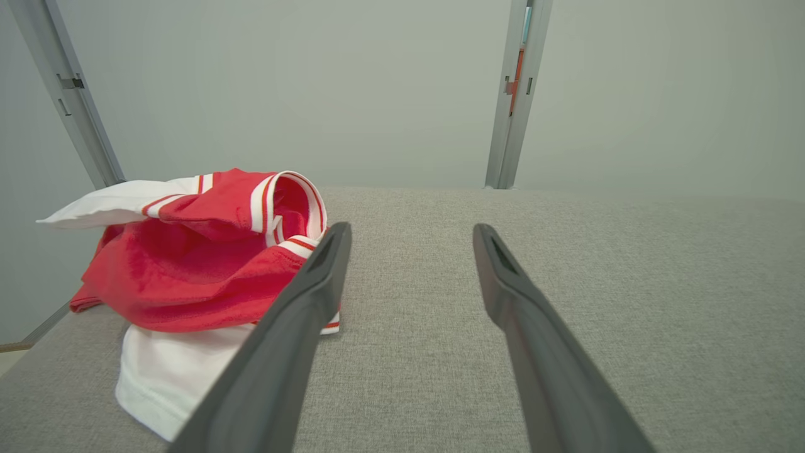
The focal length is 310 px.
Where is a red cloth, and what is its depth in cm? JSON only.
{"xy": [191, 271], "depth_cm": 22.8}
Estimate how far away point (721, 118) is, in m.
0.682
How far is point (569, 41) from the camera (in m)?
0.625
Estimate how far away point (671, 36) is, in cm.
60.8
